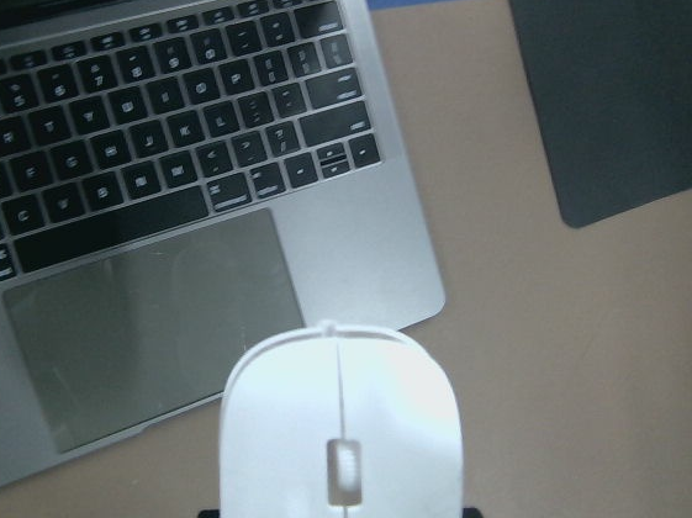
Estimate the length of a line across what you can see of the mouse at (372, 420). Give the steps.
Real size ~ 5.4 cm
Edges: (221, 420), (459, 420)
Size in the image = 459 - 221 = 238 px
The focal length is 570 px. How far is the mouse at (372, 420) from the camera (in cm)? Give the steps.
Distance = focal length * real size / size in the image = 570 * 5.4 / 238 = 12.9 cm
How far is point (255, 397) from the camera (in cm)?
12.8
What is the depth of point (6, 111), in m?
0.277
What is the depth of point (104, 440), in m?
0.294
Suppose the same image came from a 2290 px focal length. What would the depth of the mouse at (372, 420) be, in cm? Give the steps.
Distance = focal length * real size / size in the image = 2290 * 5.4 / 238 = 52.0 cm
